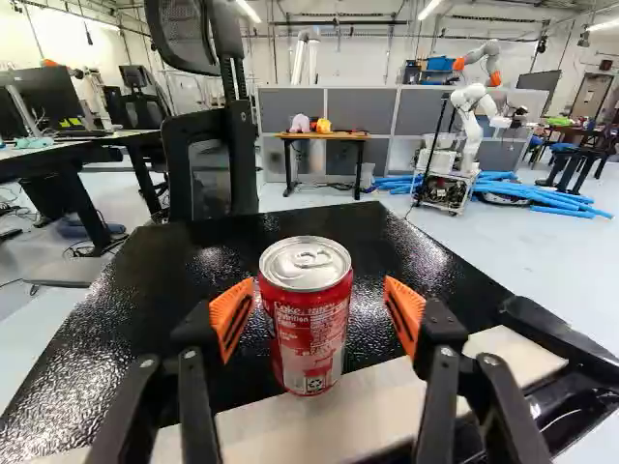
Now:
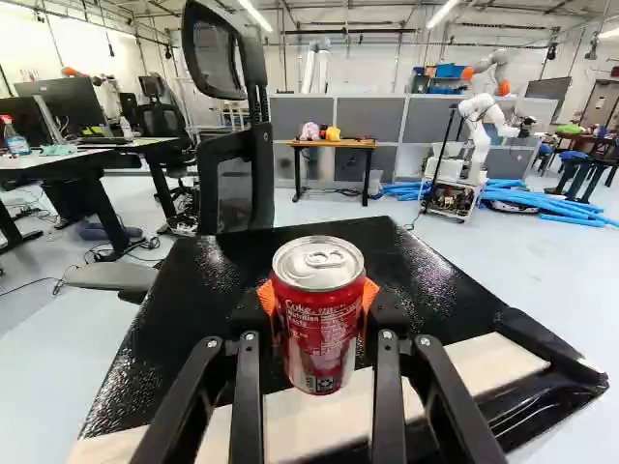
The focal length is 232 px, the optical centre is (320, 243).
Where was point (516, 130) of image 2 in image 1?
[508, 120]
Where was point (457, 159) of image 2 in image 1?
[450, 150]
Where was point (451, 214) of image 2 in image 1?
[443, 206]
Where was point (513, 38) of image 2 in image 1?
[503, 31]
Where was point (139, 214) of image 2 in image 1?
[123, 210]
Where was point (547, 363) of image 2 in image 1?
[565, 362]
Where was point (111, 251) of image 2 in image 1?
[92, 249]
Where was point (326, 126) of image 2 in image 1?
[316, 118]
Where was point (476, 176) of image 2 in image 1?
[468, 168]
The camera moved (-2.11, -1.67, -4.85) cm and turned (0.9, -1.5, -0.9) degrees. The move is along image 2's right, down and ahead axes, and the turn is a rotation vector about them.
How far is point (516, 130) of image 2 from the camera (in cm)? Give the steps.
In image 1: (508, 120)
Lens distortion: small
With the camera's turn undone = (508, 120) rotated by (-0.9, 1.5, 0.9) degrees = (519, 125)
Disparity in y = 125 - 130 = -5 px, too small to triangulate
Estimated depth ≈ 211.4 cm
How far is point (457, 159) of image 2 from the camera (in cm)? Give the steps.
In image 1: (450, 150)
Lens distortion: small
With the camera's turn undone = (450, 150) rotated by (-0.9, 1.5, 0.9) degrees = (459, 155)
Disparity in y = 155 - 159 = -4 px, too small to triangulate
Estimated depth ≈ 246.1 cm
